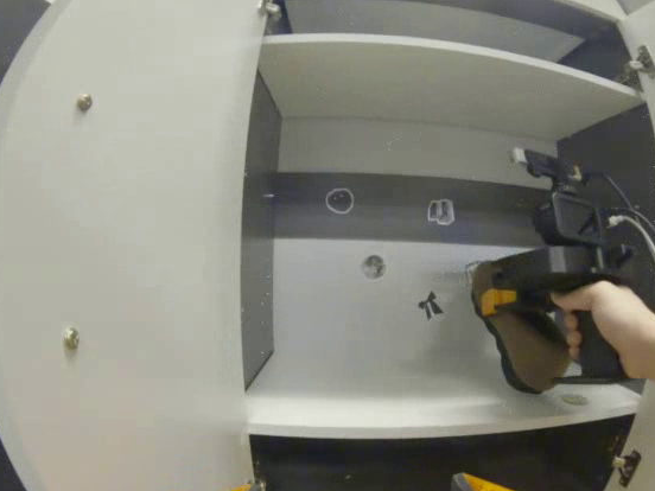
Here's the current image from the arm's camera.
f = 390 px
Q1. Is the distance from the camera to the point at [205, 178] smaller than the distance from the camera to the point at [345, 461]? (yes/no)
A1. yes

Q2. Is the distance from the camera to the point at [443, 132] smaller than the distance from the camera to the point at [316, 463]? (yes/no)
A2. no

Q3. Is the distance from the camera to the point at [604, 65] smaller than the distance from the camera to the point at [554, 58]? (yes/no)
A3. yes

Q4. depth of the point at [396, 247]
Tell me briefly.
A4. Close to 61.9 cm.

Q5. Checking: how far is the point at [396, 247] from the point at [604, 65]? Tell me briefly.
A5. Best guess: 52.6 cm.

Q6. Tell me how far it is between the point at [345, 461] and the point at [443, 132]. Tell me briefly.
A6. approx 65.6 cm

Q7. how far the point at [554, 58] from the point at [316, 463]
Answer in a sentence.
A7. It's about 95.5 cm.

